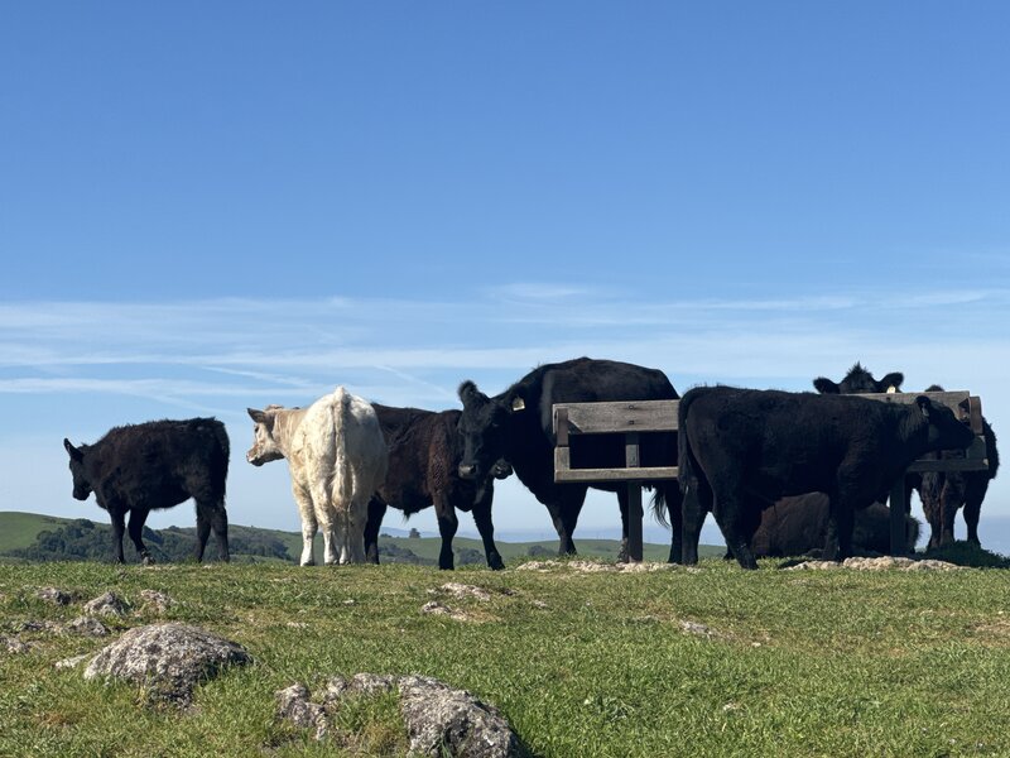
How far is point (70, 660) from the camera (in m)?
12.555
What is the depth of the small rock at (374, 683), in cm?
1088.3
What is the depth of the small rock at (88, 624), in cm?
1396.9
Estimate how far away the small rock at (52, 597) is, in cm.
1530.5
